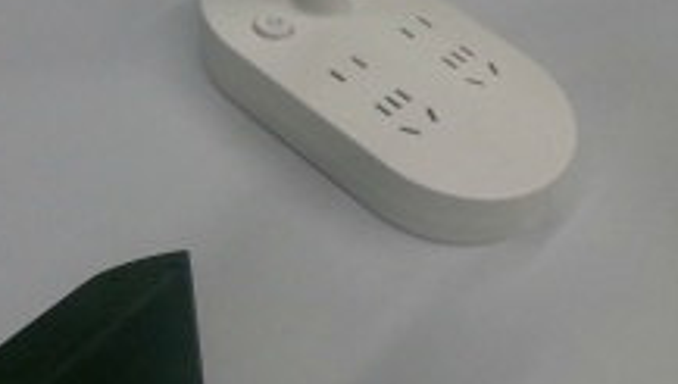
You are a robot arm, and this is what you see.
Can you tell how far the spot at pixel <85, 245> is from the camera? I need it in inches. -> about 10.0 inches
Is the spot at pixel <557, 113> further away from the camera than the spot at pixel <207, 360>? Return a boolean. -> true
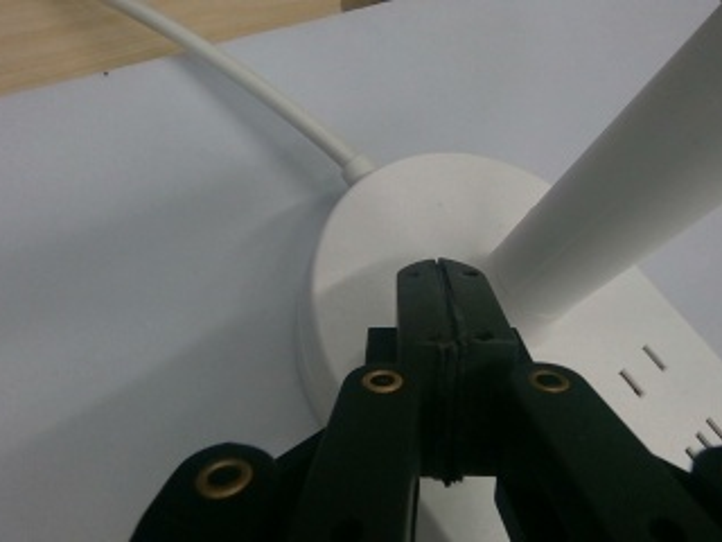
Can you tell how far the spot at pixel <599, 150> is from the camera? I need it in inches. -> about 3.2 inches
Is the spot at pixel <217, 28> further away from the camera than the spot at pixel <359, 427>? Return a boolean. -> true
